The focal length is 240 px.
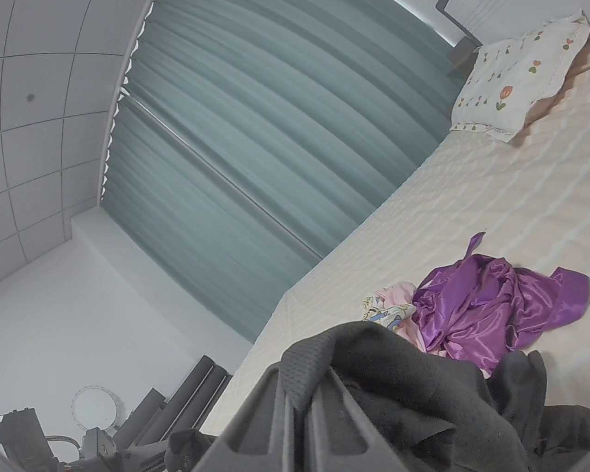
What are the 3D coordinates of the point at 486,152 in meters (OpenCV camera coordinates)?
(0.563, -0.245, 0.567)

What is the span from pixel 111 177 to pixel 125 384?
2.36 m

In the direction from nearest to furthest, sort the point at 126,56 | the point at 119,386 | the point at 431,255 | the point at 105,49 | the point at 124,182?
1. the point at 431,255
2. the point at 105,49
3. the point at 126,56
4. the point at 119,386
5. the point at 124,182

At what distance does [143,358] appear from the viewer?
2.23m

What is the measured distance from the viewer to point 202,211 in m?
2.13

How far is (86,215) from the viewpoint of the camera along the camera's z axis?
2.47m

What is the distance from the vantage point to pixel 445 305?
0.29 metres

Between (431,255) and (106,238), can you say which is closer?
(431,255)

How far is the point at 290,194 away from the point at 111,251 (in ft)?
7.67

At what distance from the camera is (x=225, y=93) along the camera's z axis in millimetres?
1582

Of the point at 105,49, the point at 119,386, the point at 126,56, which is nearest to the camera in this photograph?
the point at 105,49

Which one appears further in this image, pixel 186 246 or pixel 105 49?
pixel 186 246

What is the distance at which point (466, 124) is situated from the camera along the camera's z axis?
0.80 metres

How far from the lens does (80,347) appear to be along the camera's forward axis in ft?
6.11

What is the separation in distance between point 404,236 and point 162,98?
2177 millimetres

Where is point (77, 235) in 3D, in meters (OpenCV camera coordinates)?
(-2.798, -0.012, 2.403)

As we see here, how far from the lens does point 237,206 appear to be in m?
1.98

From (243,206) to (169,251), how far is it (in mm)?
1243

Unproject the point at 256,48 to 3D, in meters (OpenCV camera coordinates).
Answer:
(-0.256, -1.283, 1.373)

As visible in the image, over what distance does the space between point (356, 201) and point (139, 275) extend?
2.53 metres

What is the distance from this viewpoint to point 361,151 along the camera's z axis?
1494 millimetres

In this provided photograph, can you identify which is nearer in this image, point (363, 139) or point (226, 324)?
point (363, 139)

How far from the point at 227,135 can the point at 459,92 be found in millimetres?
1626
